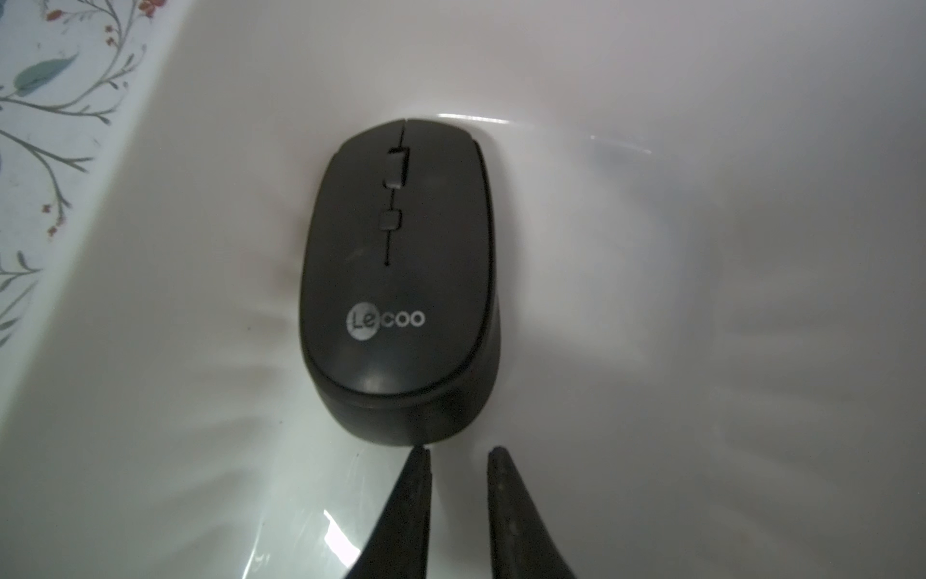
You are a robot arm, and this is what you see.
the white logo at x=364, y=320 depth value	3.4 inches
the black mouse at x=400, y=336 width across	2.2 inches
